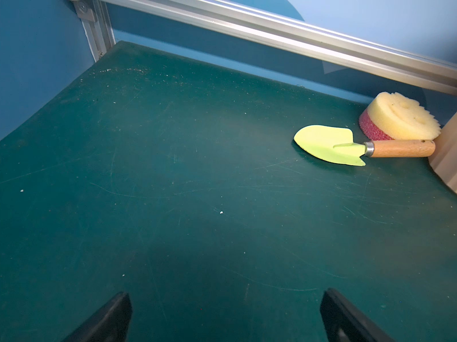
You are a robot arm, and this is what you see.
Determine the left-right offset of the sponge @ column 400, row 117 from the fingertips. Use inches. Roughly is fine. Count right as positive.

10

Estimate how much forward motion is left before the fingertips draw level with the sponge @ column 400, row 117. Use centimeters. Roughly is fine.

23

